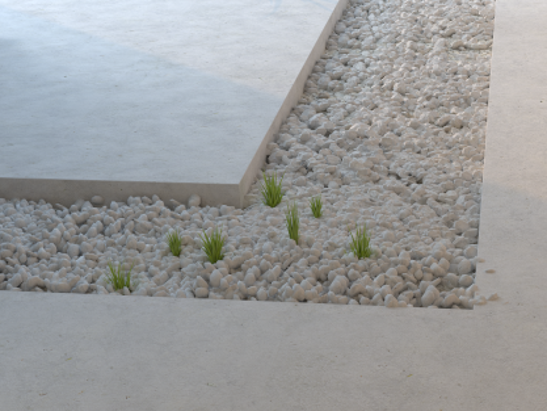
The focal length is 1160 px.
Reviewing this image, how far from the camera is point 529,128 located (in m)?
4.53

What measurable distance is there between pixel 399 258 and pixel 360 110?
4.77 ft

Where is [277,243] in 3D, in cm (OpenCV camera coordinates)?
(1, 12, 374)

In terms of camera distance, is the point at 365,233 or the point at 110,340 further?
the point at 365,233

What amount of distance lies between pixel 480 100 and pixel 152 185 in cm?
160

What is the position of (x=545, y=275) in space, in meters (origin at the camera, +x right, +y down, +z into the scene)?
(0.81, 0.21, 3.41)

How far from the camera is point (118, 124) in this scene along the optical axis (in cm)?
463

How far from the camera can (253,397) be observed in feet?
9.54

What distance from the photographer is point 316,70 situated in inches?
213

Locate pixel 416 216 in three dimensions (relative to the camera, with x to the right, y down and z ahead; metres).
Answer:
(0.48, 0.04, 3.88)

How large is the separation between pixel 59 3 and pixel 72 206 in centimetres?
265

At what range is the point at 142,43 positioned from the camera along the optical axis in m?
5.64

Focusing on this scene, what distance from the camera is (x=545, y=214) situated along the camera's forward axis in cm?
379

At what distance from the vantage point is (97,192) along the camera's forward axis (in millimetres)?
4130

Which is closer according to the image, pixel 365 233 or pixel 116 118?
pixel 365 233

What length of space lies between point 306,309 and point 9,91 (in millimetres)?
2283

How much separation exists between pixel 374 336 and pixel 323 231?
714mm

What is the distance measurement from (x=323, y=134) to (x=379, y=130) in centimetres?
23

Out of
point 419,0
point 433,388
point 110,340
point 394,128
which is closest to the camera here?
point 433,388

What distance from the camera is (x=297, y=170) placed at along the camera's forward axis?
4.28m

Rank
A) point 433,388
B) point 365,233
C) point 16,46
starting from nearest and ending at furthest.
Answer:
point 433,388, point 365,233, point 16,46

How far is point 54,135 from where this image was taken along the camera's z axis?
4541mm
